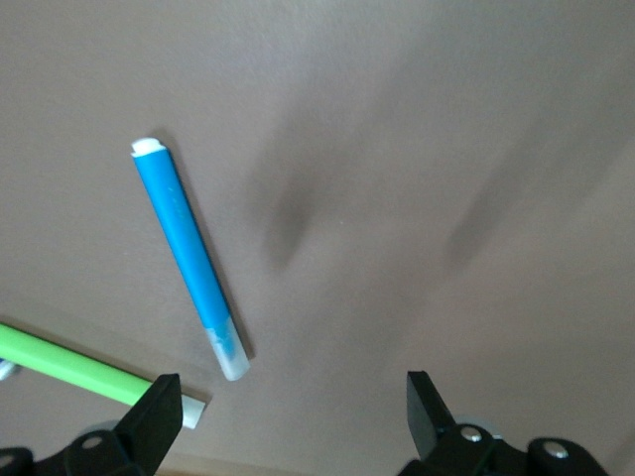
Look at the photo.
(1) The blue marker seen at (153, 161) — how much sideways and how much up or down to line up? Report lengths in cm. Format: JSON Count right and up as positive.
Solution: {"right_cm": -6.3, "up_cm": 9.3}
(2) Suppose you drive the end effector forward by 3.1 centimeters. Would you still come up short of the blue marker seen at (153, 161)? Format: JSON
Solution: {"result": false}
